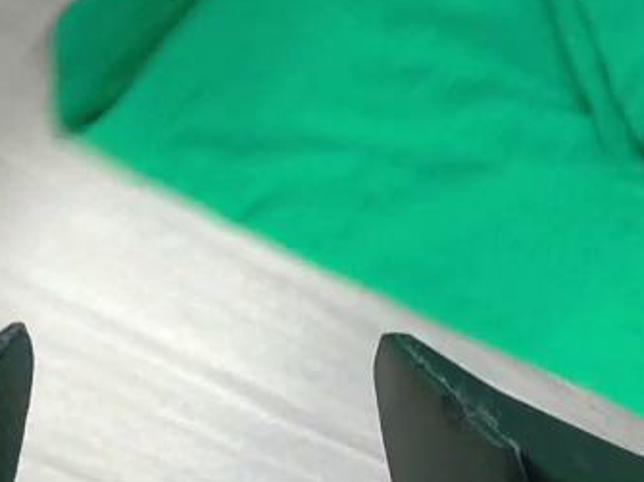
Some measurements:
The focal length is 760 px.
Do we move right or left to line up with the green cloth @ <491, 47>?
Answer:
right
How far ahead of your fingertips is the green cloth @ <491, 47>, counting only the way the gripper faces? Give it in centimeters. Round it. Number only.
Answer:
13
